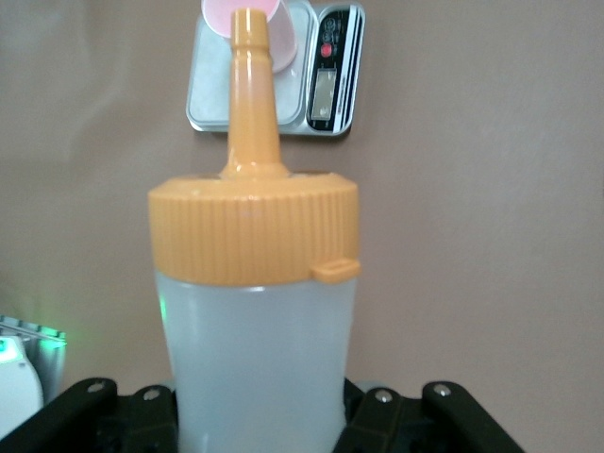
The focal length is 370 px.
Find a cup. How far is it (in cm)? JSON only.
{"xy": [286, 42], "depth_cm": 36.5}
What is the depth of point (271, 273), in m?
0.08
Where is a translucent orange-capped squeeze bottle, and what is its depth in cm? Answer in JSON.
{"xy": [255, 240], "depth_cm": 8.0}
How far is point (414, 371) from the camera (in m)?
0.36
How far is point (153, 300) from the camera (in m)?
0.47
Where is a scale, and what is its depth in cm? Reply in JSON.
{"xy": [315, 89], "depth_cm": 40.1}
